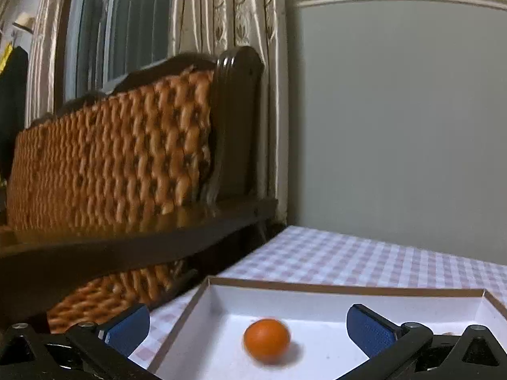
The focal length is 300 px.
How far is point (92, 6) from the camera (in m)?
1.29
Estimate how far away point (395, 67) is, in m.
0.49
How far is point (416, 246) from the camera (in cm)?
56.1
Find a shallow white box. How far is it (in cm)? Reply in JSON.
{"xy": [330, 301], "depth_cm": 30.0}
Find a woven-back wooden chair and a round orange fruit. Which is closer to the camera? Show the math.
Woven-back wooden chair: at (109, 157), depth: about 71.7 cm
Round orange fruit: at (266, 341), depth: about 24.4 cm
Depths: 24.4 < 71.7
Answer: round orange fruit
